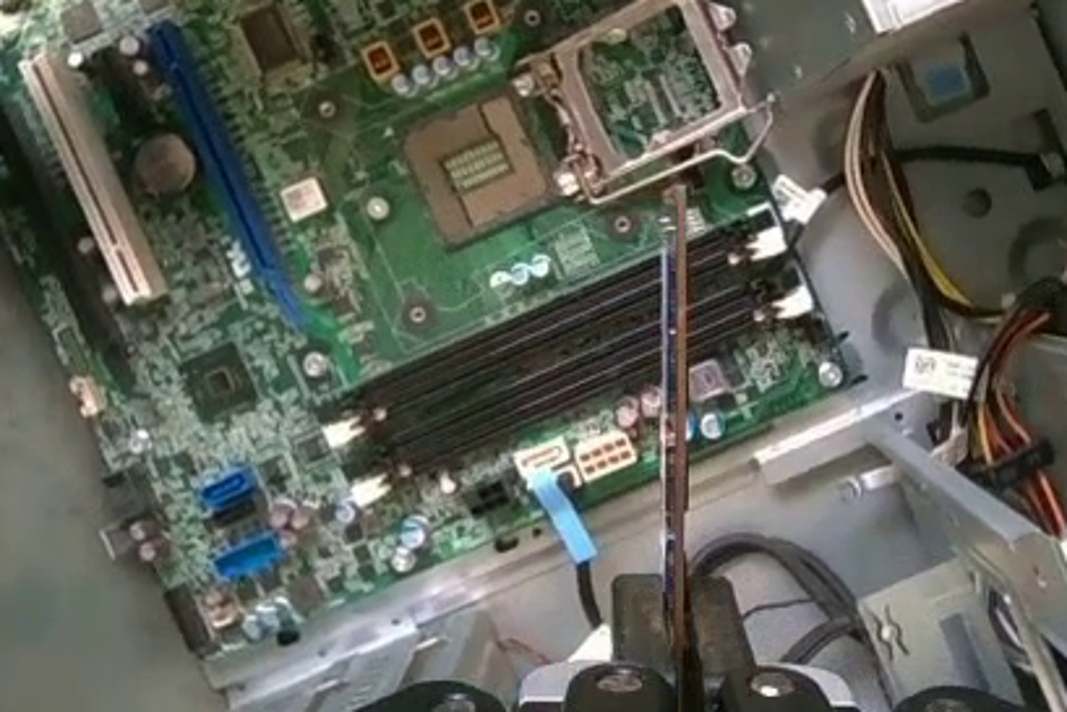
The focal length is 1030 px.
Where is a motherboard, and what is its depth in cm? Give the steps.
Position in the image: (324, 147)
Edge pixels: (52, 339), (741, 72)
Apparent span = √((741 - 52)² + (339 - 72)²) = 739 px
Real span ≈ 24.8 cm
Depth = focal length · real span / apparent span = 1030 · 24.8 / 739 = 34.6 cm
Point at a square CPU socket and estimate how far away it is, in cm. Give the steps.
Position in the image: (476, 163)
Edge pixels: (453, 113), (502, 223)
Apparent span = √((502 - 453)² + (223 - 113)²) = 120 px
Real span ≈ 4.0 cm
Depth = focal length · real span / apparent span = 1030 · 4.0 / 120 = 34.3 cm
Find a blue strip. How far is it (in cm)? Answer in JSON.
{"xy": [543, 486], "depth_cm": 32.9}
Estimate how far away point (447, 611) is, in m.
0.369
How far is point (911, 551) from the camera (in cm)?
36.4
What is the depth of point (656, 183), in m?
0.343
